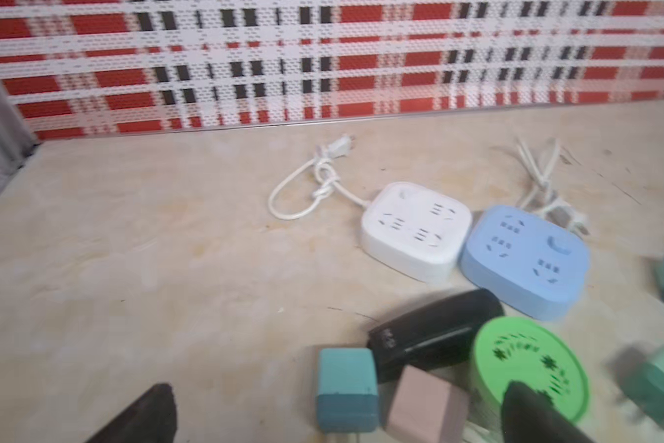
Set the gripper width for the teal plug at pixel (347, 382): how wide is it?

0.041 m.

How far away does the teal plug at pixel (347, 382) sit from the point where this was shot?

0.225 m.

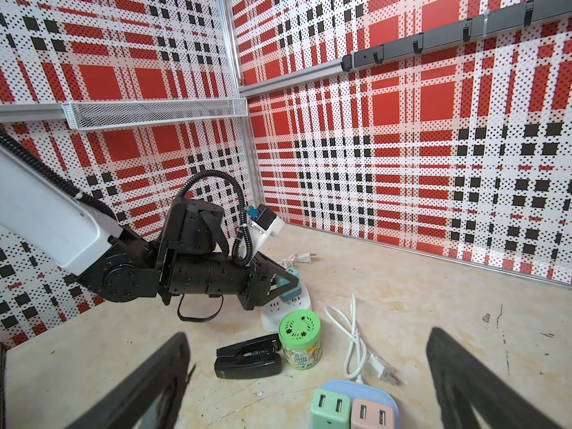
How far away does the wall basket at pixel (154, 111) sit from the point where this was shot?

0.646 m.

